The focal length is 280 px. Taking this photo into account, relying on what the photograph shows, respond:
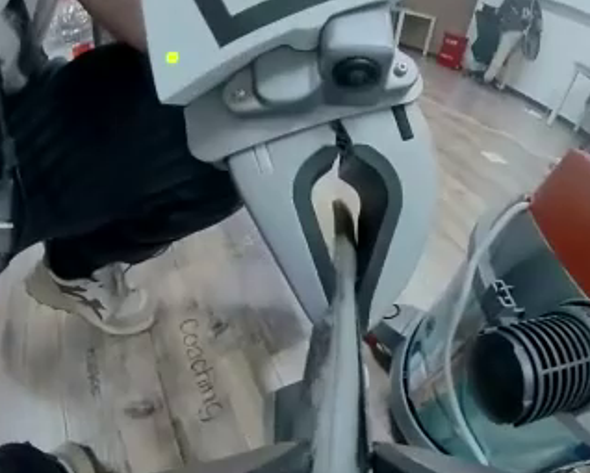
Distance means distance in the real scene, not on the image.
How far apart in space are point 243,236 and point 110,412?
1.541 feet

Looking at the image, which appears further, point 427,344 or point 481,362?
point 427,344

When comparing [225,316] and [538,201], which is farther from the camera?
[225,316]

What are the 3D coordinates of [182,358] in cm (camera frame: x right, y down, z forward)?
(-21.0, 21.0, 46.8)

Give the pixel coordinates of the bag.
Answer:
(333, 403)

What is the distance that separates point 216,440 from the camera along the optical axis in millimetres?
363

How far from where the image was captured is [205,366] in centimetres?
45.8

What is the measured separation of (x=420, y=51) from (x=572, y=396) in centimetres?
580.6

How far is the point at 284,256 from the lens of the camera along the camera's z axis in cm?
13.6

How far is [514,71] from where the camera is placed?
3.014m

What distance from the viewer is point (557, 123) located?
8.144ft

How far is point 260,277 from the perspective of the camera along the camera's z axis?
1.993ft

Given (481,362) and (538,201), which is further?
(538,201)

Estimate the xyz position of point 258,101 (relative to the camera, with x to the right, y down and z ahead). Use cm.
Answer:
(-1.6, -5.6, 11.8)

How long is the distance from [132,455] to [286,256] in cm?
46.9

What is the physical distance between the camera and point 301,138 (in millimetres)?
130

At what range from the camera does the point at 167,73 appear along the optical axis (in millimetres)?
101

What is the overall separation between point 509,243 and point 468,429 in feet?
0.647
